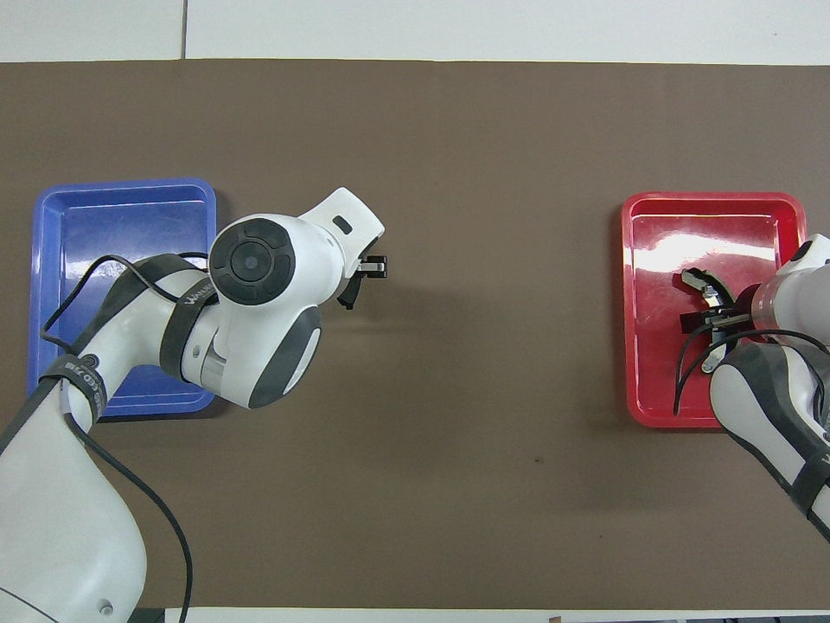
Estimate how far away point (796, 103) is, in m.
0.89
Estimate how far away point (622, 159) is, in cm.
88.5
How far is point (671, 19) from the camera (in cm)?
91.6
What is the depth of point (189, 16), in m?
0.92
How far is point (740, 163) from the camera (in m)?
0.88
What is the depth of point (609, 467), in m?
0.84
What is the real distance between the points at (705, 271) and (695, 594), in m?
0.45
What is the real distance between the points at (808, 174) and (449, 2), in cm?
60.2
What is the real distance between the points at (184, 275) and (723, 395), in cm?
51.4
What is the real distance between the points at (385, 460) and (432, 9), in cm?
68.5
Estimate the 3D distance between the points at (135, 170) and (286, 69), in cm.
27.2
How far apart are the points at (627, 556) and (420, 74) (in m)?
0.76
